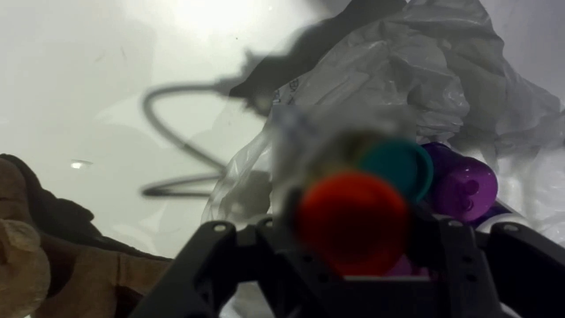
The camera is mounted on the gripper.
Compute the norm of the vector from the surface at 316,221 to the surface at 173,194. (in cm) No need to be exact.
17 cm.
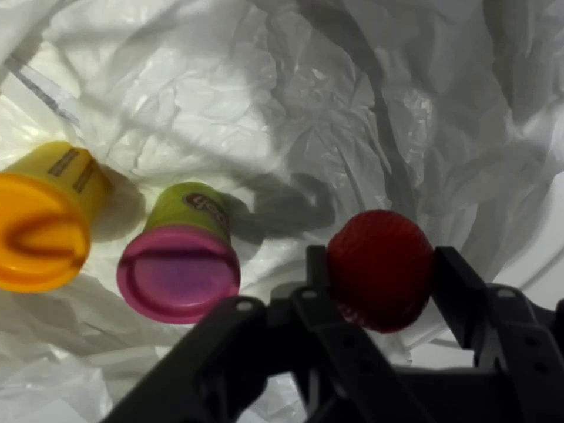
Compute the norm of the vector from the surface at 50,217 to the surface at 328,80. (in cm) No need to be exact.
13 cm.
